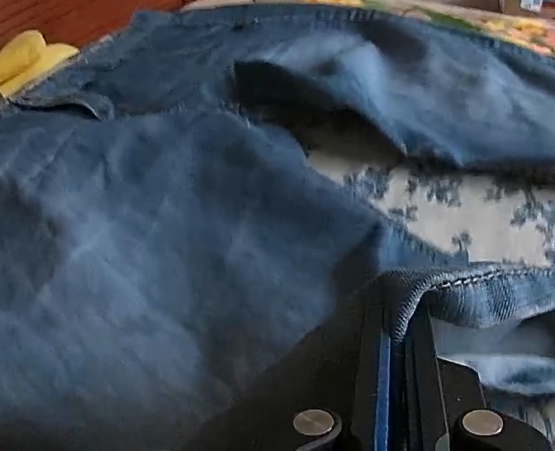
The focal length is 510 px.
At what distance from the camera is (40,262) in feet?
0.82

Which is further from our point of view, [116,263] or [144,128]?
[144,128]

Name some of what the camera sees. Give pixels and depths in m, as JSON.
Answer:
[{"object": "blue denim pants", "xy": [125, 260], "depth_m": 0.255}]

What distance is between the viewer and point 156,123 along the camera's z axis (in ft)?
1.09

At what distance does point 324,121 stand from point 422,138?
0.256 ft

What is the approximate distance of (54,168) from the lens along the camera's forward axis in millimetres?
306

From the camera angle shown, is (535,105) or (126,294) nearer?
(126,294)

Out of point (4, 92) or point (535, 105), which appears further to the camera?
point (4, 92)

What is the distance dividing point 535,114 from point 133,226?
30.8 centimetres

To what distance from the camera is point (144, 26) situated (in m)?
0.60

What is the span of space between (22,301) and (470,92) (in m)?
0.36

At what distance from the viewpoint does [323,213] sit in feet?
0.87

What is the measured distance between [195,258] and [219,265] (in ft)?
0.04

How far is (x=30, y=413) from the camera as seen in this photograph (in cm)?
18.3

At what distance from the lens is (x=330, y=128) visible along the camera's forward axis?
0.38 metres

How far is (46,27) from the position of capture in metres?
0.97

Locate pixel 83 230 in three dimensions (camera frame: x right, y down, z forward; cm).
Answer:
(-10.4, 0.4, 26.5)

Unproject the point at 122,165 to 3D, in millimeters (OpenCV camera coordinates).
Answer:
(-95, -35, 306)
